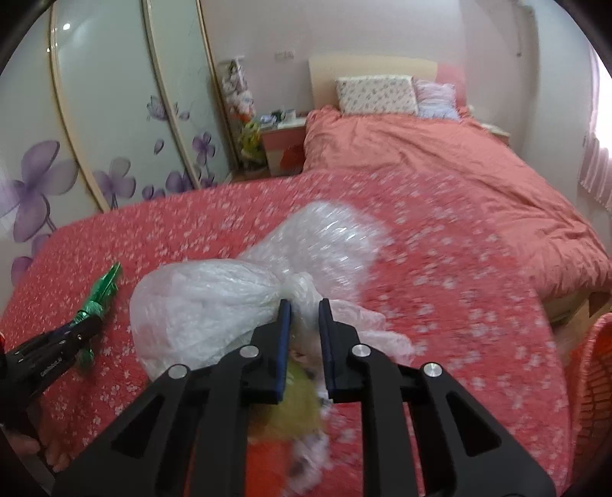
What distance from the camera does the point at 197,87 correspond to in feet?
4.793

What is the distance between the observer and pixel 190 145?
1.491 meters

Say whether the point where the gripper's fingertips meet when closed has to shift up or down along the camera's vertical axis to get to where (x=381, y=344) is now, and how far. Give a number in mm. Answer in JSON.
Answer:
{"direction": "down", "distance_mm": 19}

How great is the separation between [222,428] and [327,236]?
0.173 meters

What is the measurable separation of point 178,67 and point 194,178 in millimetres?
920

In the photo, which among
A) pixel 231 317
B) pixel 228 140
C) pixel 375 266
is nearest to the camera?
pixel 231 317

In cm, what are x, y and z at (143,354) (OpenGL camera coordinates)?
(-8.9, -5.7, -9.7)

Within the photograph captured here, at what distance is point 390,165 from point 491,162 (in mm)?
680

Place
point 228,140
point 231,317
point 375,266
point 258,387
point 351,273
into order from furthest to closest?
point 228,140 > point 375,266 > point 351,273 > point 231,317 > point 258,387

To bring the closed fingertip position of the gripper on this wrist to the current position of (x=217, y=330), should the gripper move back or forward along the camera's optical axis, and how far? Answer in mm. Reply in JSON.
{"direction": "back", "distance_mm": 23}

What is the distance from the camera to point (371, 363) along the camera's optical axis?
0.229 feet

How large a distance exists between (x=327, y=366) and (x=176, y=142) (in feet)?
5.785

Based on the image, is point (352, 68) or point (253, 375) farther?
point (352, 68)

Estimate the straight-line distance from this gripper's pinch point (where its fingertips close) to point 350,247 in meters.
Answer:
0.084

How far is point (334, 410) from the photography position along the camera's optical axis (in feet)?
0.412

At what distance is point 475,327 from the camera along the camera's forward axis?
145 millimetres

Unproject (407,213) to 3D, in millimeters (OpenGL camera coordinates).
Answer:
(121, 44, -258)

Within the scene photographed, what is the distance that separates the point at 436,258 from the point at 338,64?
2117 millimetres

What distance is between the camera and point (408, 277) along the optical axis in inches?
7.62

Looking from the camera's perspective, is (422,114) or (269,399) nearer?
(269,399)

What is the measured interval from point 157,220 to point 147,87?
53.35 inches

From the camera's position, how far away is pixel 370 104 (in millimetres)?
1595

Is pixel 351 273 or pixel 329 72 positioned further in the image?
pixel 329 72

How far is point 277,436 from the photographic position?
75 millimetres

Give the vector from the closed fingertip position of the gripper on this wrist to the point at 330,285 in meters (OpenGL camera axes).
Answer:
(0.018, 0.011, -0.045)

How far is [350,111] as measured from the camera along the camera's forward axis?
163.4 centimetres

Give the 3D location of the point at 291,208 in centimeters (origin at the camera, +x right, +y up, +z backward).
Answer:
(-1.7, 5.4, -29.5)
